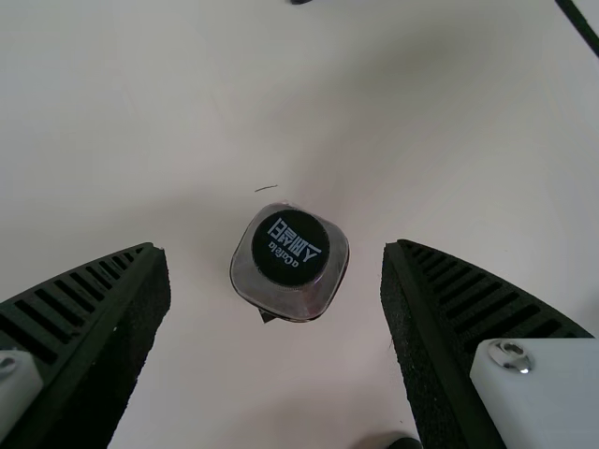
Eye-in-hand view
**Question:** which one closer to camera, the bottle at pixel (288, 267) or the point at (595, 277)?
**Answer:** the bottle at pixel (288, 267)

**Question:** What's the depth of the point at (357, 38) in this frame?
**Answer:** 40 cm

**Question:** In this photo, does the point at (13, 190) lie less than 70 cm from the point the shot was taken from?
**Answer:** yes

